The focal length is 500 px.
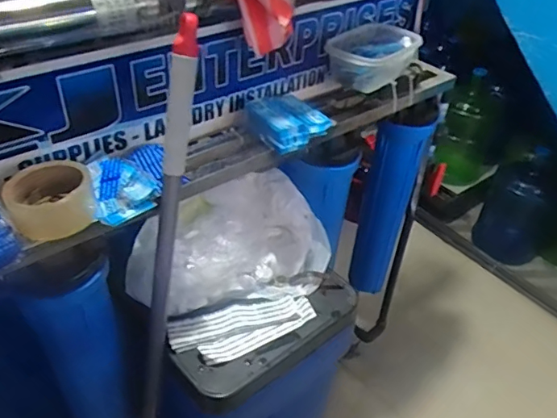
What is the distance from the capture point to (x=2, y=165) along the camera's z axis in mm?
622

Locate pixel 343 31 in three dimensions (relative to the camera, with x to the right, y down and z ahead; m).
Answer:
(0.116, -0.314, 0.891)

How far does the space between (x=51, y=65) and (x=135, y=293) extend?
1.236 feet

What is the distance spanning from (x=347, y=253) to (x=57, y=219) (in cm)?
83.3

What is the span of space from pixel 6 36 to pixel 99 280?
0.303 meters

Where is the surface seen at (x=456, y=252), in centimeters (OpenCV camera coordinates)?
(68.5, 16.6, 192.9)

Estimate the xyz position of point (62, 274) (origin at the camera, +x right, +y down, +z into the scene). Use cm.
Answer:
(-27.7, 8.4, 64.7)

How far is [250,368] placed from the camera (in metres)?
0.737

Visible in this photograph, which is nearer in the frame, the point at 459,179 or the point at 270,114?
the point at 270,114

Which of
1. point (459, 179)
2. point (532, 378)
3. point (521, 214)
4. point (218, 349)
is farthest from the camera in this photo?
point (459, 179)

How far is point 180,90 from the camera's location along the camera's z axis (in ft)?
1.978

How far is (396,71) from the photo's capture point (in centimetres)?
87.3

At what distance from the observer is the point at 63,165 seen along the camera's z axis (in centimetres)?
61.3

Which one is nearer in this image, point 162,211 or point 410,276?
point 162,211

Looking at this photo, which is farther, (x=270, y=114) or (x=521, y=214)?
(x=521, y=214)

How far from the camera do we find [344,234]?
1.264m

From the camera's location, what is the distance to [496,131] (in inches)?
83.09

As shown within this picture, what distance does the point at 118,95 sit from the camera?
0.676 m

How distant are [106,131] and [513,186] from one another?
1.621 m

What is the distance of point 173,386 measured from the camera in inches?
28.98

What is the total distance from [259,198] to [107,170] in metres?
0.323

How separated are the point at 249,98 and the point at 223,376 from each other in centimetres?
43.9

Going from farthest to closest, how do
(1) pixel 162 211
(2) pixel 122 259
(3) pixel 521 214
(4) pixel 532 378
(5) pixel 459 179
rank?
1. (5) pixel 459 179
2. (3) pixel 521 214
3. (4) pixel 532 378
4. (2) pixel 122 259
5. (1) pixel 162 211
